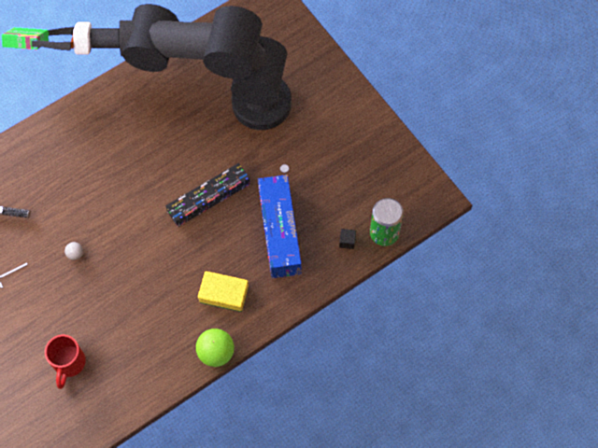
[INFO] the bolt at (15, 212) distance to camera: 245 cm.
[INFO] the bolt at (15, 212) distance from the block at (348, 239): 75 cm.
[INFO] sensor-to-spot at (163, 34) distance: 243 cm.
[INFO] the sponge at (223, 291) depth: 236 cm.
[INFO] depth of the ball at (74, 251): 240 cm.
[INFO] viewer distance to the spot at (226, 390): 305 cm.
[INFO] est. distance the ball at (74, 251) to the spot at (244, 82): 53 cm.
